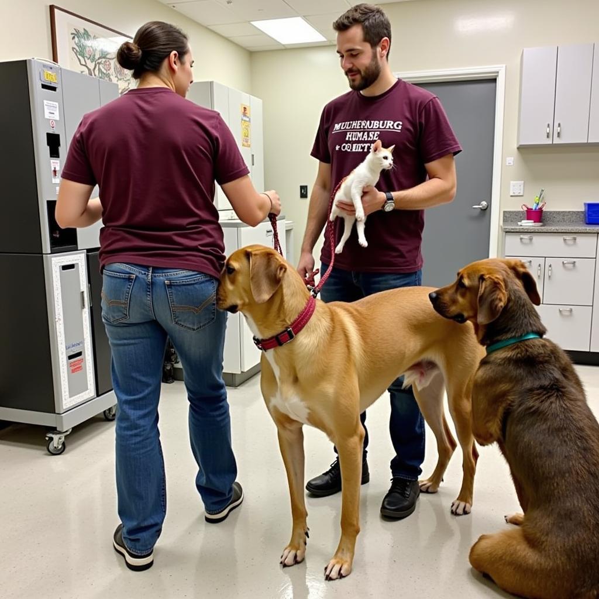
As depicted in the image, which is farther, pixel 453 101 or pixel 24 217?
pixel 453 101

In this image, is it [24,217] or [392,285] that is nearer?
[392,285]

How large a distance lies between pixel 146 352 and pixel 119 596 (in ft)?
2.51

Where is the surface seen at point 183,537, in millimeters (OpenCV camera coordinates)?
(-425, 875, 2137)

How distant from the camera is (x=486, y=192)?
5.07 m

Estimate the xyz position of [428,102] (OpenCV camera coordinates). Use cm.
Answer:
(47, -72, 213)

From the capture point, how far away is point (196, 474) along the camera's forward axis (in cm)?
264

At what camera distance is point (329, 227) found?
2254mm

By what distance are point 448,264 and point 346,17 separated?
349cm

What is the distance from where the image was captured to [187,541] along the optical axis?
2107 millimetres

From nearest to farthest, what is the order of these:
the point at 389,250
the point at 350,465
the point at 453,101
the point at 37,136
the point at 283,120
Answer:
the point at 350,465
the point at 389,250
the point at 37,136
the point at 453,101
the point at 283,120

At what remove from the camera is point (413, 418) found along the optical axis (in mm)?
2312

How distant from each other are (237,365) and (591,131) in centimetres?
315

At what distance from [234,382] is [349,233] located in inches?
76.2

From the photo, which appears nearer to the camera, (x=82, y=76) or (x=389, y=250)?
(x=389, y=250)

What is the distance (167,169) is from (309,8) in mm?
3938

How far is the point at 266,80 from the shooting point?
6574 millimetres

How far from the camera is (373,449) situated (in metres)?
2.88

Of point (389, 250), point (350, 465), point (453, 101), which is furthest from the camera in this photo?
point (453, 101)

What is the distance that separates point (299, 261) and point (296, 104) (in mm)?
4555

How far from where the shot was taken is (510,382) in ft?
5.84

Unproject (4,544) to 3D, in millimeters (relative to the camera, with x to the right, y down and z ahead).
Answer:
(-1068, 890, 2105)

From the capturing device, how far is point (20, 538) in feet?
7.04
